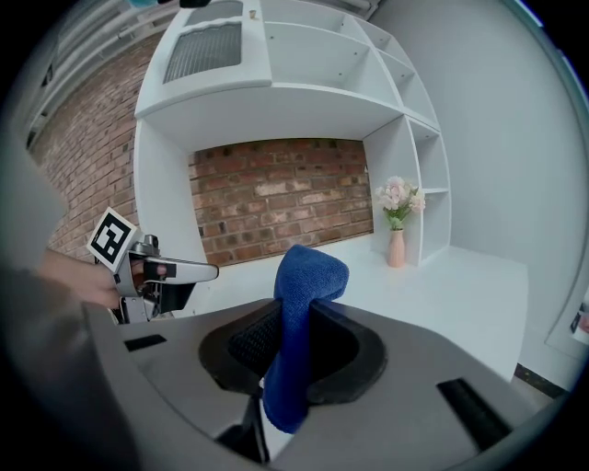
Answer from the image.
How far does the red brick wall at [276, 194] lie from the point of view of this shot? 54.9 cm
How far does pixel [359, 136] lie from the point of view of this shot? 48.4 cm
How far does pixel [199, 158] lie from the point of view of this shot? 45.3 cm
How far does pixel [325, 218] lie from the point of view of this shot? 61.2 cm
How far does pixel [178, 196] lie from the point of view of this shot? 32.4 cm
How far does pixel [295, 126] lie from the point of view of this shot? 38.4 cm
